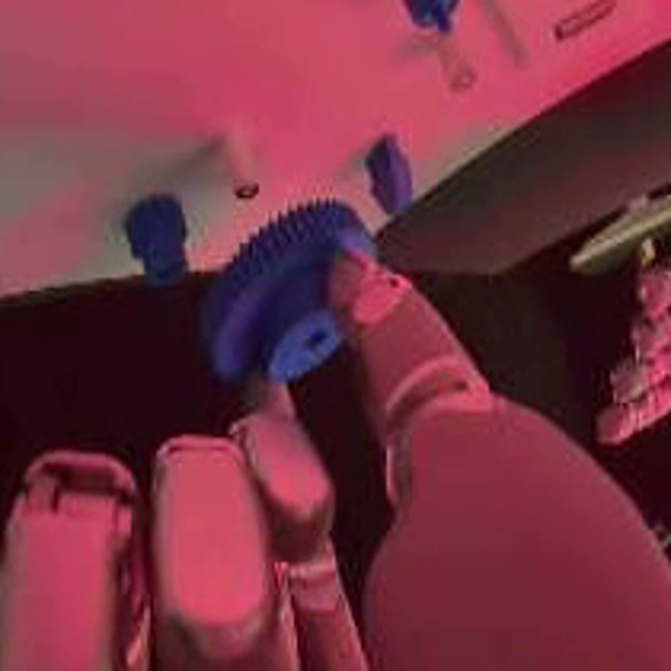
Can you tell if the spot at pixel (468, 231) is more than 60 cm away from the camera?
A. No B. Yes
A
